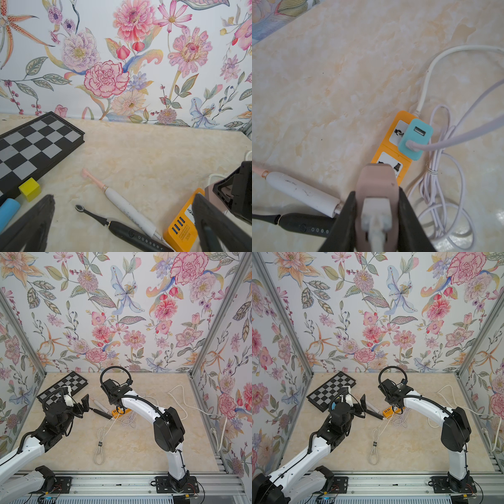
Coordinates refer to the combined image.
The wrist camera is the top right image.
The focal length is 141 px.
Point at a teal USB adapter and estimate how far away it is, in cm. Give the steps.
Pixel: (416, 139)
Endpoints: (406, 156), (424, 122)
Apparent size = sqrt((424 - 406)**2 + (156 - 122)**2) = 38 px
Actual size ~ 4.4 cm
Depth = focal length * actual size / apparent size = 141 * 4.4 / 38 = 16.3 cm
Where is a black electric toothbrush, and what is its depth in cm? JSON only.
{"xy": [303, 227], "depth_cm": 20.7}
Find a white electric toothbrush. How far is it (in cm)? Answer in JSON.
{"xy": [301, 190], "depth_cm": 22.1}
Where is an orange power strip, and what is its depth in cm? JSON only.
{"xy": [386, 149], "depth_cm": 20.3}
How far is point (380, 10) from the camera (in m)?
0.280
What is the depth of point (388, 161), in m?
0.200
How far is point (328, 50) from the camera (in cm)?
28.4
